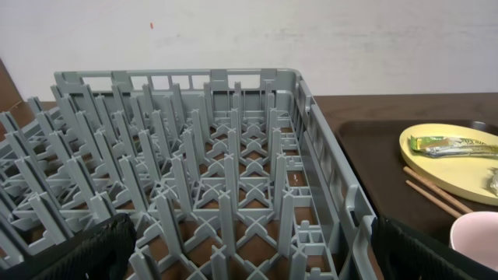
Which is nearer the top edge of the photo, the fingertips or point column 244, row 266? The fingertips
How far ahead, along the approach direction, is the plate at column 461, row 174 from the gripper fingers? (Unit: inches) 8.9 in
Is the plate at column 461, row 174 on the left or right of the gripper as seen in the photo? Right
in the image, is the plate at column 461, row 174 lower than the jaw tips No
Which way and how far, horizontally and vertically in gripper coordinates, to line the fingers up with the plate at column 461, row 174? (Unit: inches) Right: 11.7 in, down: 5.0 in
